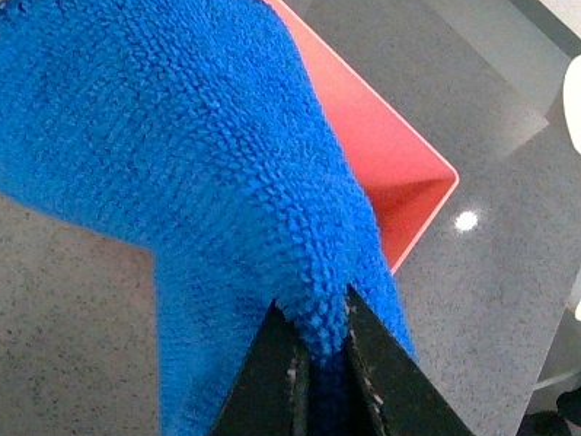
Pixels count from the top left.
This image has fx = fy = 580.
- I'd like the distance from the camera to the salmon-pink bin at (380, 146). Give it in millimeters.
- 590 mm.
- I want to know how far the towel at (156, 115) is from the camera. Give it in millimeters.
- 106 mm.
- Not the pixel distance, the real one: how far is the salmon-pink bin at (380, 146) from the towel at (156, 115) (millimeters)?
- 500 mm.
- How much distance lies between point (184, 9) and point (386, 50), point to point (millimeters)?
- 796 mm.
- What's the depth of point (386, 50) in this frame (millimeters)?
- 869 mm.
- Say the depth of point (172, 117). Give it in millimeters.
- 105 mm.
- Is point (127, 8) less than 250 mm away from where the picture was taken?
- Yes.
- depth of point (184, 9)
Give it in millimeters.
- 119 mm.
